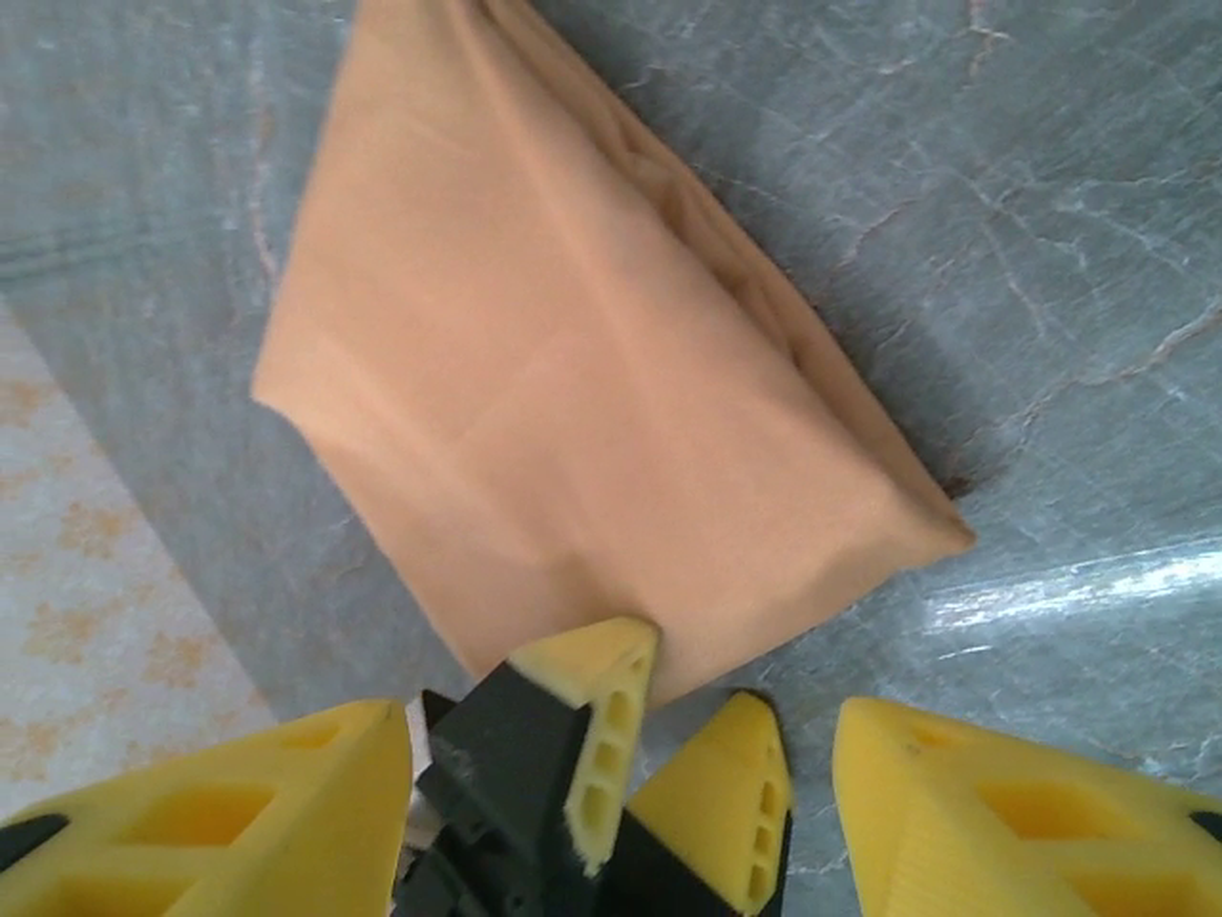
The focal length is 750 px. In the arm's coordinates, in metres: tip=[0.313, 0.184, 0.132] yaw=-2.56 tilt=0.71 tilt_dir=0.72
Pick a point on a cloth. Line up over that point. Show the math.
Cloth: at (575, 402)
Spot straight below the gripper: (950, 404)
Gap right in the image ≈ -0.085 m
Gap up in the image ≈ -0.014 m
Image right, in the arm's axes = (cos(yaw), sin(yaw)) = (cos(-2.56), sin(-2.56)) = (-0.836, -0.549)
Image up, in the arm's axes = (-sin(yaw), cos(yaw)) = (0.549, -0.836)
Move = gap right × image right + gap up × image up = -0.085 × (-0.836, -0.549) + (-0.014) × (0.549, -0.836) = (0.063, 0.058) m
New position = tip + move = (0.313, 0.184) + (0.063, 0.058) = (0.376, 0.242) m
Distance to move = √(0.063² + 0.058²) = 0.086 m
Lined up before the move (within 0.02 m)? 0.086 ≥ 0.02, so no
